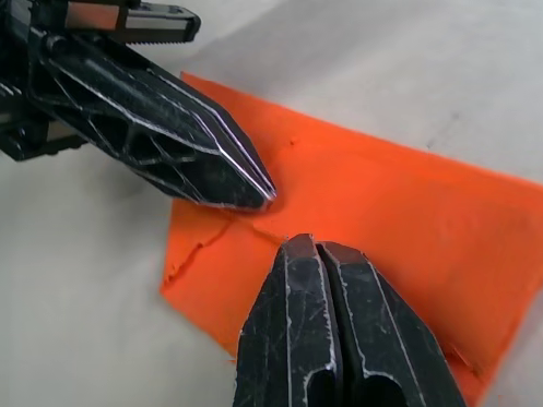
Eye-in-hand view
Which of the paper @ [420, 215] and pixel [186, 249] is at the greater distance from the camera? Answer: Pixel [186, 249].
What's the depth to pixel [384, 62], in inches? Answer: 5.6 inches.
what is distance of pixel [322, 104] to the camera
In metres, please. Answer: 0.138 metres.
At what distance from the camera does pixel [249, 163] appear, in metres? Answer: 0.117 metres.
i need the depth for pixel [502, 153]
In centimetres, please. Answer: 10.4 centimetres.
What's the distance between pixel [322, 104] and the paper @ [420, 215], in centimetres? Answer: 5.4 centimetres.
